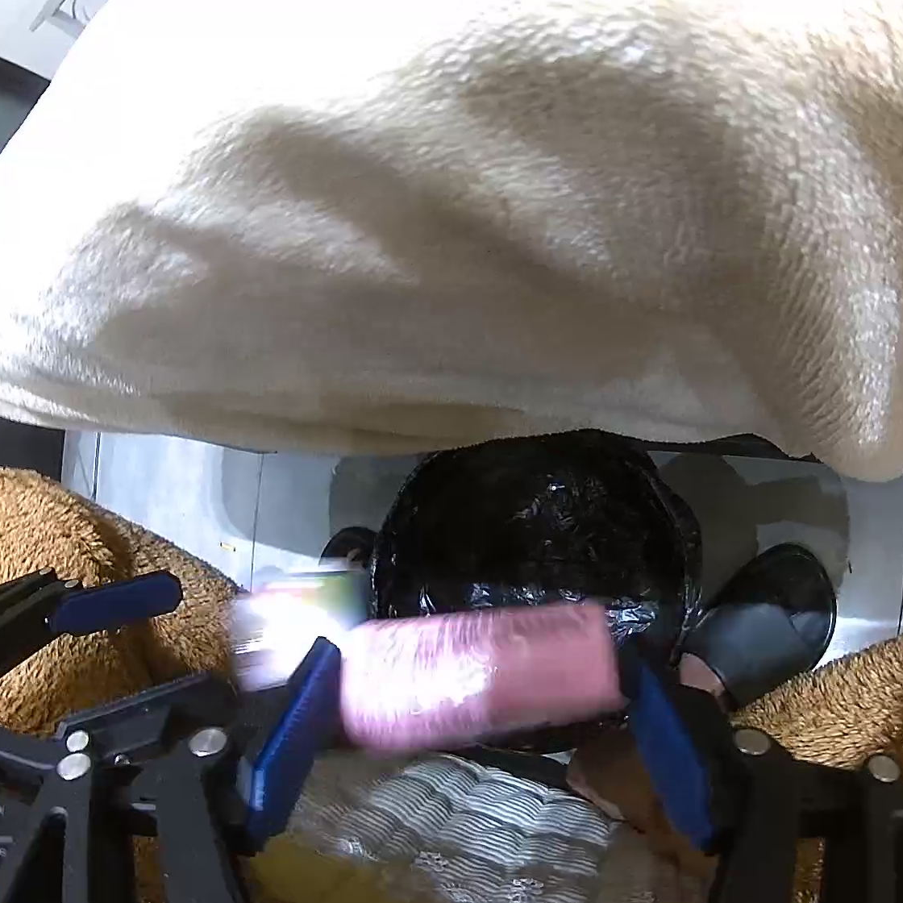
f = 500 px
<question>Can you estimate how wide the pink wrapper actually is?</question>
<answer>That'd be about 1.0 inches.</answer>
